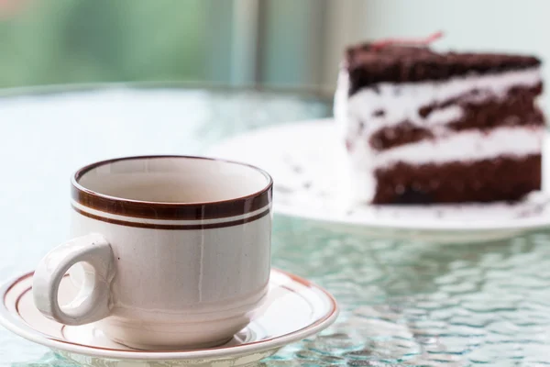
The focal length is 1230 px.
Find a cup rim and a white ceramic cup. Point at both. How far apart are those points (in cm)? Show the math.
Cup rim: at (170, 206), depth ≈ 43.9 cm
White ceramic cup: at (163, 251), depth ≈ 44.3 cm
Gap across the image ≈ 1.6 cm
Depth gap = 44.3 − 43.9 = 0.4 cm
Straight-line distance = √(gap across the image² + depth gap²) = √(1.6² + 0.4²) = 1.6 cm
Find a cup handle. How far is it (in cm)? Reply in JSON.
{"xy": [90, 287], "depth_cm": 44.3}
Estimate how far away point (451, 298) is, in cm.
54.6
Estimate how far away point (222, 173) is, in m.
0.49
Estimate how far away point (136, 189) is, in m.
0.48
